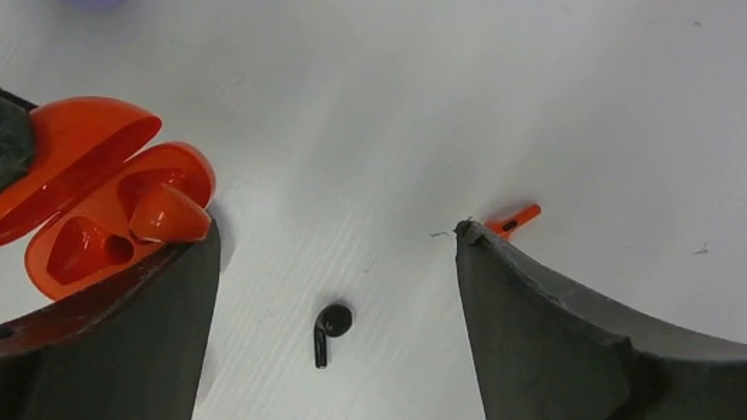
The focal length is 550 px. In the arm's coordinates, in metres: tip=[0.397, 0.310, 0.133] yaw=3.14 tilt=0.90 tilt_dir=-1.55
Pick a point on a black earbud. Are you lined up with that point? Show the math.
Black earbud: pixel (336, 320)
Going straight down, the gripper lands at: (348, 207)
Offset right in the picture ≈ -0.006 m
Offset up in the picture ≈ -0.053 m
Picture right, in the arm's axes = (cos(yaw), sin(yaw)) = (cos(3.14), sin(3.14)) = (-1.000, 0.002)
Picture up, in the arm's axes = (-sin(yaw), cos(yaw)) = (-0.002, -1.000)
Move = offset right · picture right + offset up · picture up = -0.006 · (-1.000, 0.002) + (-0.053) · (-0.002, -1.000) = (0.006, 0.053) m
New position = tip + move = (0.397, 0.310) + (0.006, 0.053) = (0.403, 0.363) m
Length of the move = √(0.006² + 0.053²) = 0.053 m
Lined up (within 0.02 m)? 0.053 ≥ 0.02, so no
